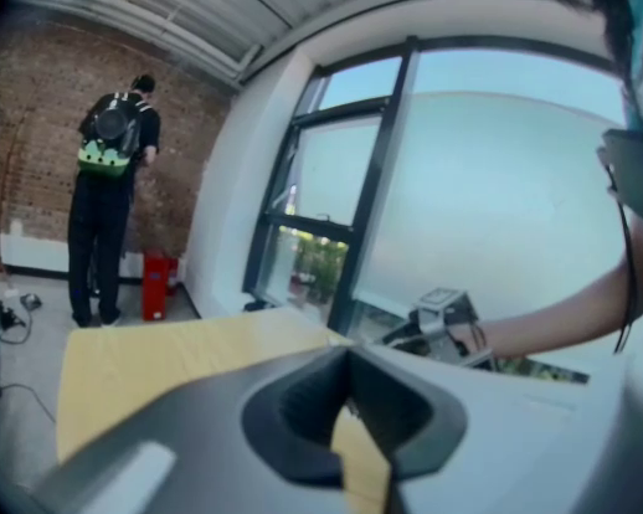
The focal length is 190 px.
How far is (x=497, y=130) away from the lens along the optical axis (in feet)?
1.938

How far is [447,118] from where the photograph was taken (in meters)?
0.758

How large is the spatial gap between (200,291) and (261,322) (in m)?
1.439

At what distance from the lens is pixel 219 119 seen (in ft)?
6.427

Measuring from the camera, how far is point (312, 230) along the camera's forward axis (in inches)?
48.12

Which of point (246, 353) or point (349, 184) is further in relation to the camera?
point (349, 184)

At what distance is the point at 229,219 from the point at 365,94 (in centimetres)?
143.3

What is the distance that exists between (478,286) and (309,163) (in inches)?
56.66

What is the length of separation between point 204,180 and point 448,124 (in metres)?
2.475

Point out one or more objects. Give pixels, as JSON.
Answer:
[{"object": "person", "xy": [114, 209]}]

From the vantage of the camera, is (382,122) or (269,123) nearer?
(382,122)

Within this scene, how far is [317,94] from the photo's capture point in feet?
4.880

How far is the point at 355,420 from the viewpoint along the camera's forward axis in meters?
0.259

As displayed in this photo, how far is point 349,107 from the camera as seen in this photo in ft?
3.525

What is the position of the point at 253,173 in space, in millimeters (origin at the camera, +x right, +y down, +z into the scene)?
(-556, -670, 1415)

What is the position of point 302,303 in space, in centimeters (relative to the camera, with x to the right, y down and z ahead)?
(-15.8, 37.4, 148.9)

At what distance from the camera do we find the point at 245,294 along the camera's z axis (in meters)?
1.603

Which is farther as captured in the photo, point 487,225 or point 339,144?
point 339,144
